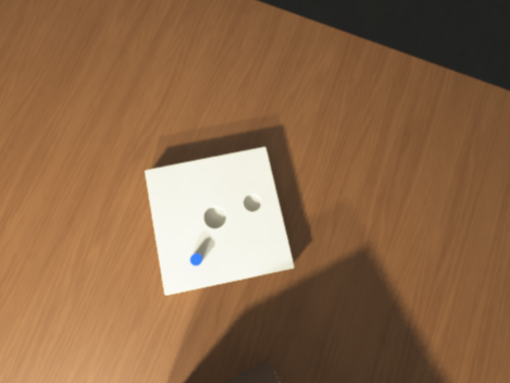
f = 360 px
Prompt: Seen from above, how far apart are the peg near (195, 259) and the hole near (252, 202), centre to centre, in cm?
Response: 7.1 centimetres.

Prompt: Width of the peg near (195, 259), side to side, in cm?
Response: 1.1 centimetres.

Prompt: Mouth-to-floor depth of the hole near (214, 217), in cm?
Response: 0.9 centimetres.

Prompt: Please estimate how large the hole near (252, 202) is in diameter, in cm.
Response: 1.7 centimetres.

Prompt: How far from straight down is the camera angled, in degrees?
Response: 10 deg.

